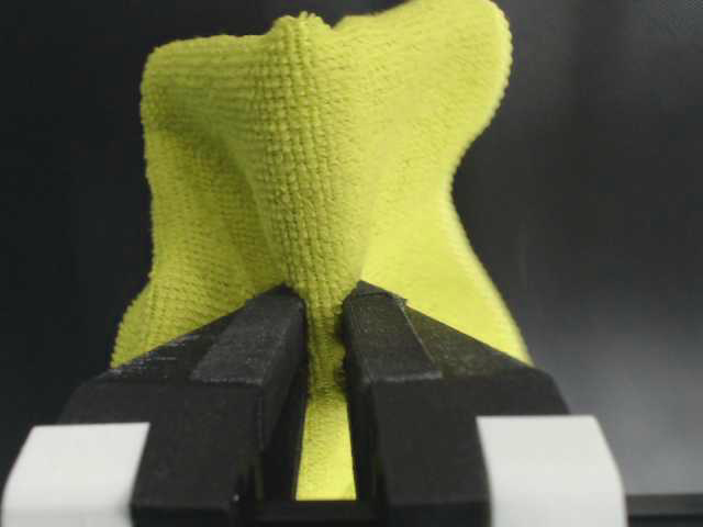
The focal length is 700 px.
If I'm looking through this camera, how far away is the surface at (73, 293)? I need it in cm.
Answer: It's 29.6 cm away.
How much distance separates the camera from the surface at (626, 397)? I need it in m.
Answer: The surface at (626, 397) sits about 0.295 m away.
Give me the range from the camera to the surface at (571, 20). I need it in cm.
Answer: Its depth is about 27.4 cm.
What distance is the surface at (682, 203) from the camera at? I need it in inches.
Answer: Close to 11.2 in.
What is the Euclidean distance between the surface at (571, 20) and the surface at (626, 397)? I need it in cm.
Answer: They're about 15.7 cm apart.
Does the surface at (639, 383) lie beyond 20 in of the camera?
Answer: no
